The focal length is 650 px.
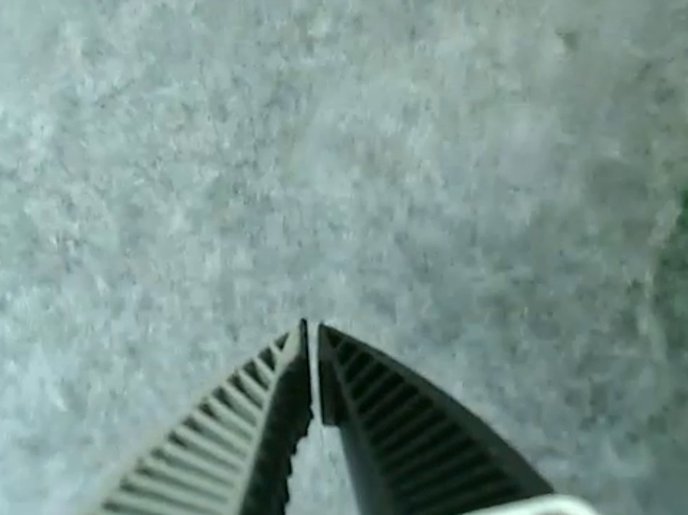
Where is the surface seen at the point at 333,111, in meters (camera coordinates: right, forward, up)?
(-0.003, 0.176, 0.040)

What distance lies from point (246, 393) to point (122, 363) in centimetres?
9.0

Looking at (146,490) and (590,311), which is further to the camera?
(590,311)

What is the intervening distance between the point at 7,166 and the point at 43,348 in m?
0.055

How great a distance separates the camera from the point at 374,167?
17.2 cm

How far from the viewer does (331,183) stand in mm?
175

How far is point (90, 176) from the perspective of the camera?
189 mm

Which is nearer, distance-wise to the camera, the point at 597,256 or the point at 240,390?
the point at 240,390

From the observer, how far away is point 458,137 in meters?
0.169

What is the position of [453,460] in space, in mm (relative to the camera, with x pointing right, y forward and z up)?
(15, 91, -28)

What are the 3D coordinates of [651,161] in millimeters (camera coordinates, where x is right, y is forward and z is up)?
(78, 163, 24)

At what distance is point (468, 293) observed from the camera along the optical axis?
167mm

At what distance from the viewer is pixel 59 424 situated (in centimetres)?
18.6

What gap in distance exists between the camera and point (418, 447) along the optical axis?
94mm

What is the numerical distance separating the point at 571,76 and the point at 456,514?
4.90 inches

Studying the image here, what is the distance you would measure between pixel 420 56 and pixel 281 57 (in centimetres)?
3.9

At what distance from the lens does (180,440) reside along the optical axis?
0.311 ft

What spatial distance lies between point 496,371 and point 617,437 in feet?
0.107

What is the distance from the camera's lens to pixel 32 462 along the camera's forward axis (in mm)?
188

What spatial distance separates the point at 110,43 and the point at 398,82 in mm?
87
